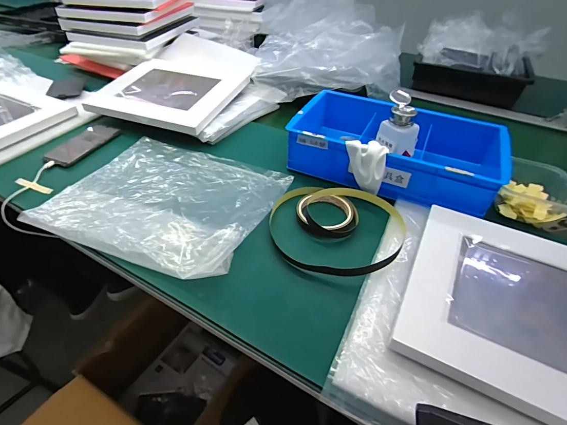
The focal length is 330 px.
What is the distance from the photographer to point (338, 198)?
1.790ft

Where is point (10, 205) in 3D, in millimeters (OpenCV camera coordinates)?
(-458, -12, 538)

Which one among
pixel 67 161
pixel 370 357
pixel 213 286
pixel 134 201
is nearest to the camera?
pixel 370 357

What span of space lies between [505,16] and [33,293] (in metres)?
1.844

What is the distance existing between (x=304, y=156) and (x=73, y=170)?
436 mm

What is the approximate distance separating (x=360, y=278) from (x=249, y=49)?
2.440 ft

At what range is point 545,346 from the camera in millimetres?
357

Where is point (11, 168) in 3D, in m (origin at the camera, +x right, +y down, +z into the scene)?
(-0.513, -0.083, 0.605)

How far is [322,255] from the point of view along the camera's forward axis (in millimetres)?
477

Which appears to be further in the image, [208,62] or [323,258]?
[208,62]

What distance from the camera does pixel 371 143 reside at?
52.7 centimetres

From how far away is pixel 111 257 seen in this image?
447 mm

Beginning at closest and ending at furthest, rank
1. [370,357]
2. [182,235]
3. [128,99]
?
[370,357] → [182,235] → [128,99]

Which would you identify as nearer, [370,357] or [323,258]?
[370,357]

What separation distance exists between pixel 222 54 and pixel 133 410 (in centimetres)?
99.1

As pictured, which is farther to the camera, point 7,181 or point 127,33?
point 127,33

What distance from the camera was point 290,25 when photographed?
1.071 metres

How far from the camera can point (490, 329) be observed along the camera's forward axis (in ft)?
1.206

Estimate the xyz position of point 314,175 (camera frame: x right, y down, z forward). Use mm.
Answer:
(55, -67, 608)

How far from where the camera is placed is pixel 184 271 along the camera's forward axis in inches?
17.22

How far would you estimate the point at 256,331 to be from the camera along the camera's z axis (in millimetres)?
386

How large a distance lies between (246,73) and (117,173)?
38.8cm

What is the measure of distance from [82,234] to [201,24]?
35.43 inches
